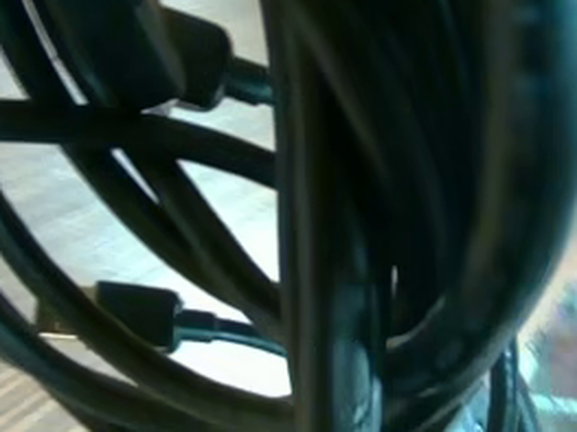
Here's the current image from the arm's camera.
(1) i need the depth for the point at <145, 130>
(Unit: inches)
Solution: 3.9 inches
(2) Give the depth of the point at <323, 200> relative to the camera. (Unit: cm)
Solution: 6.1 centimeters
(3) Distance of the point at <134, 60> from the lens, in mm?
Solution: 95 millimeters
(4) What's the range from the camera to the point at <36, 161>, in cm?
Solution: 29.4 centimeters
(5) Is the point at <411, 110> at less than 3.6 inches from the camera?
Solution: yep
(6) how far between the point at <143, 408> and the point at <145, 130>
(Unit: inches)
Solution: 1.8 inches
